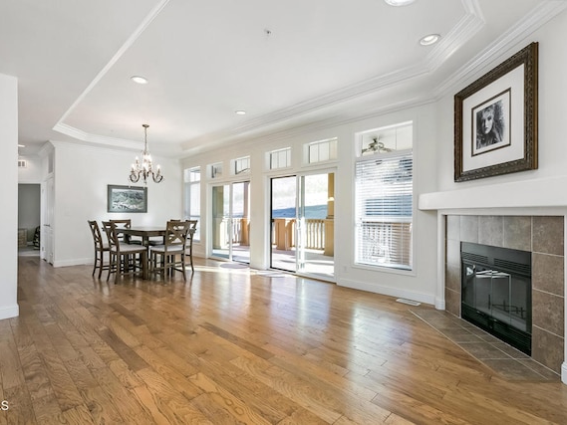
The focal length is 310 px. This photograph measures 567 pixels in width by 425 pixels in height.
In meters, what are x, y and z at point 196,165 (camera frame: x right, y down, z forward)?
(-2.21, -1.20, 7.93)

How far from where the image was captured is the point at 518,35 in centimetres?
250

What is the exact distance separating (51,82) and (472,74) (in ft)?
15.0

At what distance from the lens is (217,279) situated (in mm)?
5236

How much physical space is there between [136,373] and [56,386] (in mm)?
462

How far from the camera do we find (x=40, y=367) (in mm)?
2233

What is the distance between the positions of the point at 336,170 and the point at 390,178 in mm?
897

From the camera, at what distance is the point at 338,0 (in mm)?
2369

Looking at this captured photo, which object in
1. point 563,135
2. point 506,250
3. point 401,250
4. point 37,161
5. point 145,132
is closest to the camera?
point 563,135

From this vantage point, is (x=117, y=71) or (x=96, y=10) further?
(x=117, y=71)

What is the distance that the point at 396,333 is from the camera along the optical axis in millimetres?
2932

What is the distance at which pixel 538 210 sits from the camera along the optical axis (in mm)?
2340

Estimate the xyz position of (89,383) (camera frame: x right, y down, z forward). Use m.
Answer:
(-1.27, 1.12, 2.03)

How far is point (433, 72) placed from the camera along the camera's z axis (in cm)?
330

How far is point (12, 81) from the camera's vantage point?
3.34 m

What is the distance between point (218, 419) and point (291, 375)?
62cm

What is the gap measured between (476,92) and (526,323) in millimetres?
2188

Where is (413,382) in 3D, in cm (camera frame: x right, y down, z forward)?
(88, 115, 209)

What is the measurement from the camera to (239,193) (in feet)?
23.1

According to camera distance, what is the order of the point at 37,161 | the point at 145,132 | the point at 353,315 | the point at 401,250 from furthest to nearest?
the point at 37,161
the point at 145,132
the point at 401,250
the point at 353,315

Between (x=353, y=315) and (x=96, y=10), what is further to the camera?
(x=353, y=315)

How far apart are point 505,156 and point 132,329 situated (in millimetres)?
3755
